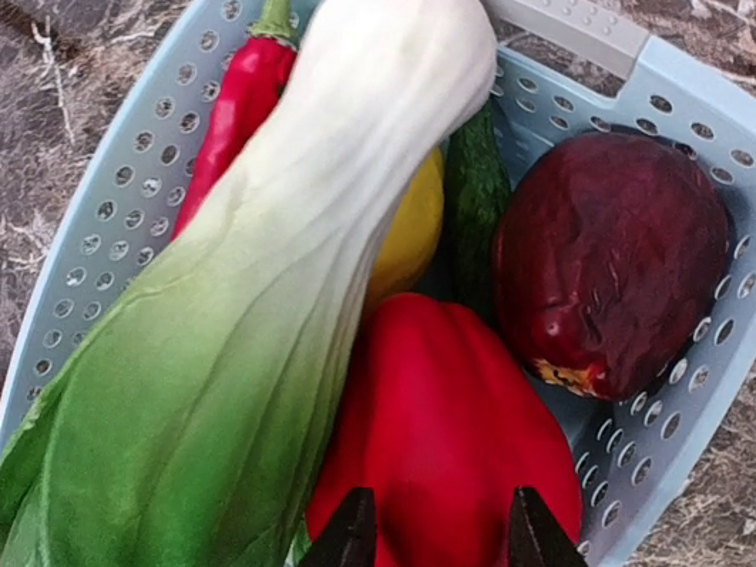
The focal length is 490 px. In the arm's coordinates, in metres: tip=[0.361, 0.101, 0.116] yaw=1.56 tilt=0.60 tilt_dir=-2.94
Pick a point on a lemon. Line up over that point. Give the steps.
Lemon: at (412, 241)
Where the gripper would land: (443, 506)
Gap right in the image ≈ -0.019 m
Gap up in the image ≈ 0.068 m
Image right, in the arm's axes = (cos(yaw), sin(yaw)) = (cos(1.56), sin(1.56)) = (0.011, 1.000)
Image up, in the arm's axes = (-sin(yaw), cos(yaw)) = (-1.000, 0.011)
Move = gap right · image right + gap up · image up = -0.019 · (0.011, 1.000) + 0.068 · (-1.000, 0.011) = (-0.068, -0.018) m
Goal = tip + move = (0.361, 0.101) + (-0.068, -0.018) = (0.293, 0.083) m
Distance to move = √((-0.068)² + (-0.018)²) = 0.070 m
Lined up before the move (within 0.02 m)? 0.070 ≥ 0.02, so no
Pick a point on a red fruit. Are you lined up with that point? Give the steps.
Red fruit: at (611, 248)
Where the gripper would land: (443, 506)
Gap right in the image ≈ 0.041 m
Gap up in the image ≈ 0.057 m
Image right, in the arm's axes = (cos(yaw), sin(yaw)) = (cos(1.56), sin(1.56)) = (0.011, 1.000)
Image up, in the arm's axes = (-sin(yaw), cos(yaw)) = (-1.000, 0.011)
Move = gap right · image right + gap up · image up = 0.041 · (0.011, 1.000) + 0.057 · (-1.000, 0.011) = (-0.057, 0.042) m
Goal = tip + move = (0.361, 0.101) + (-0.057, 0.042) = (0.304, 0.143) m
Distance to move = √((-0.057)² + 0.042²) = 0.071 m
Lined up (within 0.02 m)? 0.071 ≥ 0.02, so no
